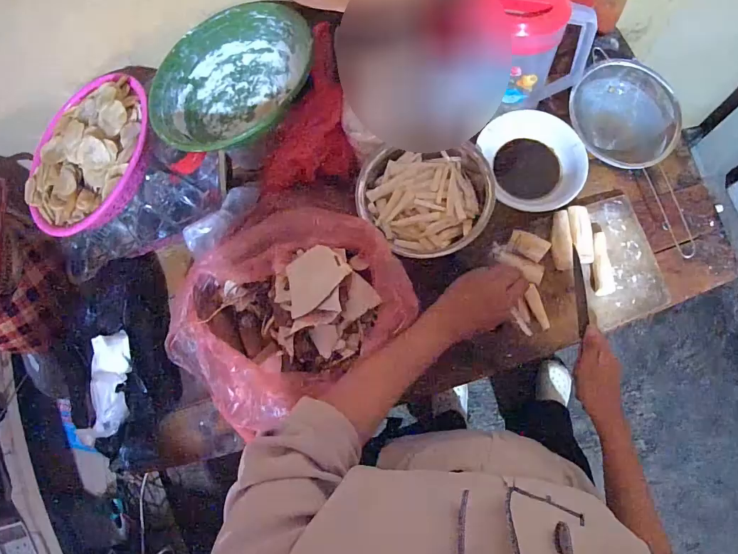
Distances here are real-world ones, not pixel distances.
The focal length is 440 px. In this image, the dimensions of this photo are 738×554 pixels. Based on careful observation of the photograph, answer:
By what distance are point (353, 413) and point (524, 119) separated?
1.478 ft

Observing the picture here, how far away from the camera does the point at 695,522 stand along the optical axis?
103.9 cm

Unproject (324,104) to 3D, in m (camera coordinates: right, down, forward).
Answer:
(-0.068, -0.223, 0.546)

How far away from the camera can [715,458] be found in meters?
1.058

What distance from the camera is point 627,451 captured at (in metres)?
0.387

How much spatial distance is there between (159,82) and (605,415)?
0.730m

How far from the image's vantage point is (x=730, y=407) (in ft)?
3.489

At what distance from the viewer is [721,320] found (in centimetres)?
112.4

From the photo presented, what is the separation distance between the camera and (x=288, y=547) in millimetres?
233

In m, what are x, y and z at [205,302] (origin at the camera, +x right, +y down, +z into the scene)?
(-0.244, 0.036, 0.613)

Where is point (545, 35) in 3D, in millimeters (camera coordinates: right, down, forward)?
(193, -293, 436)

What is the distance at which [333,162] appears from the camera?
548 mm

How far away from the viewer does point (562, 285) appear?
0.553 metres

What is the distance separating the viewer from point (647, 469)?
1.126 metres
